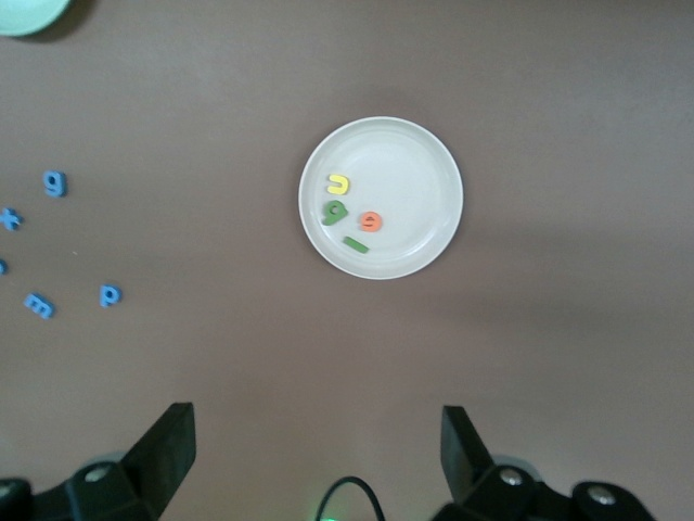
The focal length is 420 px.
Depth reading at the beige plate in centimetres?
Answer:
51.8
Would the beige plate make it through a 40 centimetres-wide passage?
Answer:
Yes
